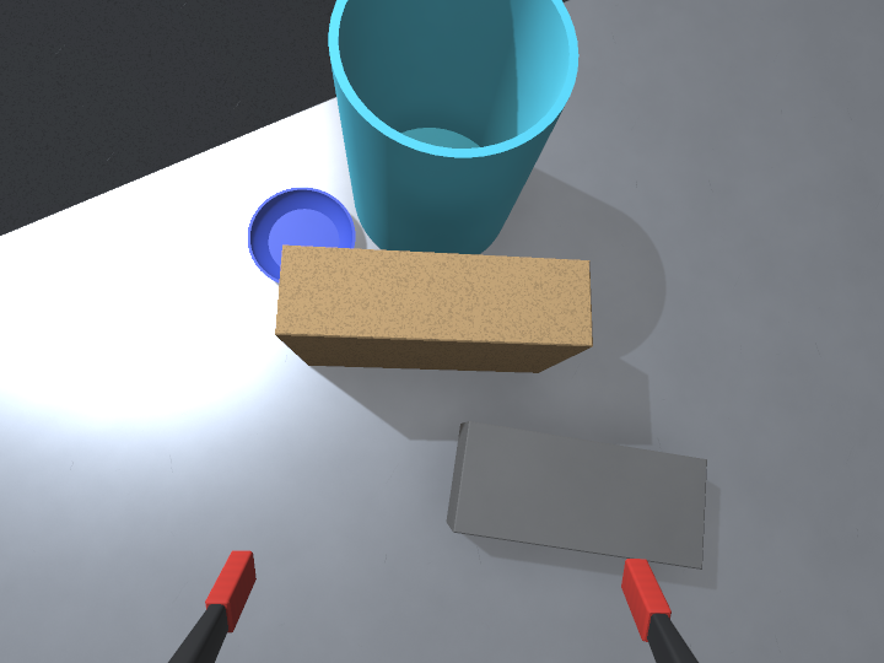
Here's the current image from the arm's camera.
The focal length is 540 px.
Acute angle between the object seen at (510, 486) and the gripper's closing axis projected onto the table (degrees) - 8°
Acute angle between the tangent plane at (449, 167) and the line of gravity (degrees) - 0°
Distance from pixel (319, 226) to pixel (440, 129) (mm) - 125mm
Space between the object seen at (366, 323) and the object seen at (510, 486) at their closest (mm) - 38mm
